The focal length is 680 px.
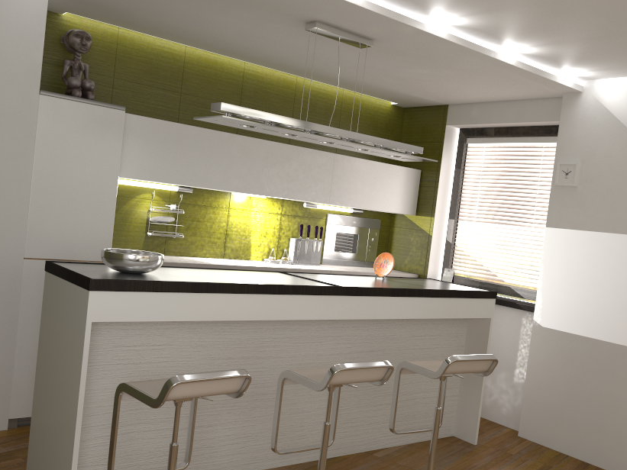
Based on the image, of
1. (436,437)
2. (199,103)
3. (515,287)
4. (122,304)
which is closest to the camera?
(122,304)

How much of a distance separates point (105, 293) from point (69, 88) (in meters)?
2.01

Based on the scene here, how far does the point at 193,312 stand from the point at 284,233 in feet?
8.42

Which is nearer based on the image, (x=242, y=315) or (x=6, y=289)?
(x=242, y=315)

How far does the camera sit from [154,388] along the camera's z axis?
2.82 meters

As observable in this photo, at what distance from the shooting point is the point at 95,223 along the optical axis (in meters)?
4.41

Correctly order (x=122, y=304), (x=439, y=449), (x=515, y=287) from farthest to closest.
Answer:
(x=515, y=287)
(x=439, y=449)
(x=122, y=304)

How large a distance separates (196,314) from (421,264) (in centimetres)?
331

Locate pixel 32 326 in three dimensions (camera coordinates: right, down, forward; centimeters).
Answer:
(-174, 57, 424)

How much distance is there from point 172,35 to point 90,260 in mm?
1683

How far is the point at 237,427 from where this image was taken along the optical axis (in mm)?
3846

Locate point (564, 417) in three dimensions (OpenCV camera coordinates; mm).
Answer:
(1850, 1347, 4902)

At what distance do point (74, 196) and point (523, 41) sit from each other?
2.97 meters

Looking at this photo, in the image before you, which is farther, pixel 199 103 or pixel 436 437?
pixel 199 103

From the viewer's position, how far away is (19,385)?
4.22 m

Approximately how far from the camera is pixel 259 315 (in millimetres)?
3617

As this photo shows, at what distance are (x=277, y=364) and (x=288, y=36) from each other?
2.11m

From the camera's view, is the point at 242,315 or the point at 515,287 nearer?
the point at 242,315

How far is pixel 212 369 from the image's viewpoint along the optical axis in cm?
371

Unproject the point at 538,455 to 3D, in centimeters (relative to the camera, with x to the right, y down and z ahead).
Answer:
(162, 159, 478)

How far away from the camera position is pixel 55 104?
4.20 meters

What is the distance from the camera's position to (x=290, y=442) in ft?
13.4

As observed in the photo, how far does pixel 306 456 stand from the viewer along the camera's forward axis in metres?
4.18
